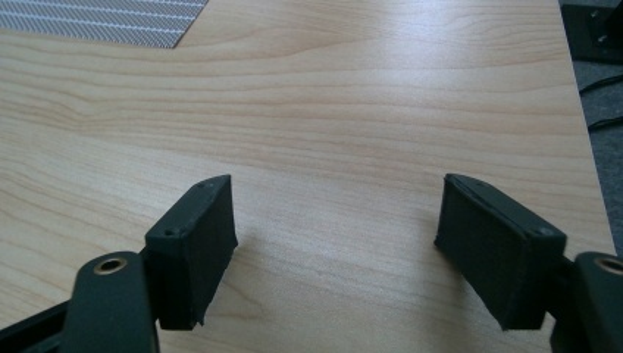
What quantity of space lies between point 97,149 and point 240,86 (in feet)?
0.218

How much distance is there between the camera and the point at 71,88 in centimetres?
15.5

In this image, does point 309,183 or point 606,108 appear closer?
point 309,183

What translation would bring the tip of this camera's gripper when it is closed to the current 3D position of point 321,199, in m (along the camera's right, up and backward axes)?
(-0.005, -0.002, -0.003)

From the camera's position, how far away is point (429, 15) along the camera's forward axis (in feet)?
0.541

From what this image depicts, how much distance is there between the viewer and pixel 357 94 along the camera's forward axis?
14.0 cm

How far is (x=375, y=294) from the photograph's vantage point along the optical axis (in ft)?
0.322

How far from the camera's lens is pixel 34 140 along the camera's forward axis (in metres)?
0.139

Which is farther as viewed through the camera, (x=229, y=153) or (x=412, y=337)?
(x=229, y=153)

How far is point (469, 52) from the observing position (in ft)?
0.487

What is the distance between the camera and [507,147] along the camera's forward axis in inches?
4.76

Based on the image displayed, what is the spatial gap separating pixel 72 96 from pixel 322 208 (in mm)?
134

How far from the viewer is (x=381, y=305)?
9.7cm

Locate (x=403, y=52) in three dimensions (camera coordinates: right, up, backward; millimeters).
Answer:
(44, 59, -152)

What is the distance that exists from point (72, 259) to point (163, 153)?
49 millimetres

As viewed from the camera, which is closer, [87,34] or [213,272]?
[213,272]

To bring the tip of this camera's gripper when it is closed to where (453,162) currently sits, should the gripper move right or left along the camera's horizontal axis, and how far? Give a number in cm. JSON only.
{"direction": "right", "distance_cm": 4.5}

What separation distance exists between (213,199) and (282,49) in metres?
0.108

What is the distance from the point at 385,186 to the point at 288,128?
0.046 metres

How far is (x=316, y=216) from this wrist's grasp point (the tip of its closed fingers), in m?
0.010

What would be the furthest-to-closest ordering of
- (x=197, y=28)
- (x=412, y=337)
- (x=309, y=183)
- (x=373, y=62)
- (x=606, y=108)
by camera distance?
(x=606, y=108) → (x=197, y=28) → (x=373, y=62) → (x=309, y=183) → (x=412, y=337)

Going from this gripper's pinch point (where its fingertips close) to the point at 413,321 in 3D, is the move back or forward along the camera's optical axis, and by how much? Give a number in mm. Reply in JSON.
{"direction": "back", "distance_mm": 19}

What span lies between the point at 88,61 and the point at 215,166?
103 millimetres

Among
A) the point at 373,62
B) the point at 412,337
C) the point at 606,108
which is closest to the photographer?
the point at 412,337

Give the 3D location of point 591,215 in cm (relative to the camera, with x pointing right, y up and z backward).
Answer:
(9.4, -1.3, -10.6)

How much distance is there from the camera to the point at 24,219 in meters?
0.120

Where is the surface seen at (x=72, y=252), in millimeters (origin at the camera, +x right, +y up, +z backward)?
(-84, -27, -112)
